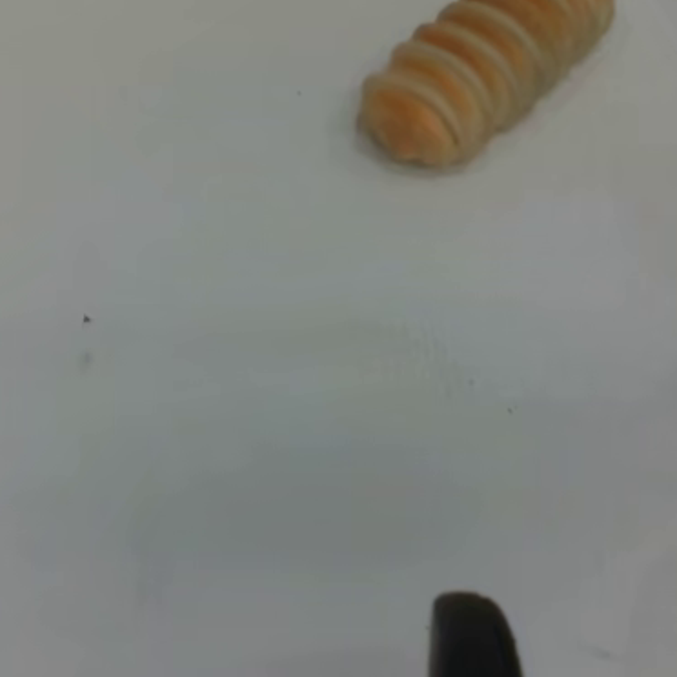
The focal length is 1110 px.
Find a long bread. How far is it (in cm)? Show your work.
Location: (490, 62)
Endpoints: (445, 8), (532, 106)
Span in pixels = √((532 - 445)² + (106 - 8)²) = 131 px
Real span ≈ 6.3 cm
Depth = focal length × real span / span in pixels = 1110 × 6.3 / 131 = 53.4 cm
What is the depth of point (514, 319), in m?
0.495
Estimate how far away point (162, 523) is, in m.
0.453
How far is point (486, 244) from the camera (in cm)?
51.4
